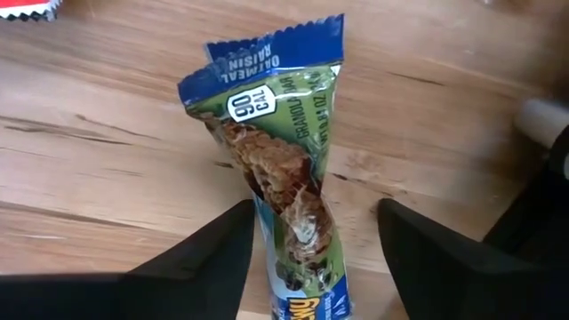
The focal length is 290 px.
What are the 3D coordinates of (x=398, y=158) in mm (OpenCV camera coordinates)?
(36, -1, 96)

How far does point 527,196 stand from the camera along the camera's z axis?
102 mm

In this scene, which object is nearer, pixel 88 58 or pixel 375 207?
pixel 88 58

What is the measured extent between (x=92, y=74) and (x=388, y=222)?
101 millimetres

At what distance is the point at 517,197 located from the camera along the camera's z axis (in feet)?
0.341

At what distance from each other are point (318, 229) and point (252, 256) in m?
0.050

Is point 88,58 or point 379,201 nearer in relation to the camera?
point 88,58

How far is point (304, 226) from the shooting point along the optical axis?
8.3 cm

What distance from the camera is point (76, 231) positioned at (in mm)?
116

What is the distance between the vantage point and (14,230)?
11.6 cm

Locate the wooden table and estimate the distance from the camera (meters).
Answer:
(106, 133), 0.094 meters

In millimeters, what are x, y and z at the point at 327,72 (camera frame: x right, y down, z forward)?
(9, -21, 68)

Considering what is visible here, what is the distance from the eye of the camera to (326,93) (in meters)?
0.070

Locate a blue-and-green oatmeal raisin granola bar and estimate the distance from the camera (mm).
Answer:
(280, 152), 75 mm

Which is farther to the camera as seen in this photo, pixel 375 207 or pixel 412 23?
pixel 375 207

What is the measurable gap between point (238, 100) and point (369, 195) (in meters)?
0.061

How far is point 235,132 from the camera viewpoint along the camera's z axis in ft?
0.237

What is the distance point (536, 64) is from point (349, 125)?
0.054 meters

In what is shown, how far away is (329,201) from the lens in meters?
0.107
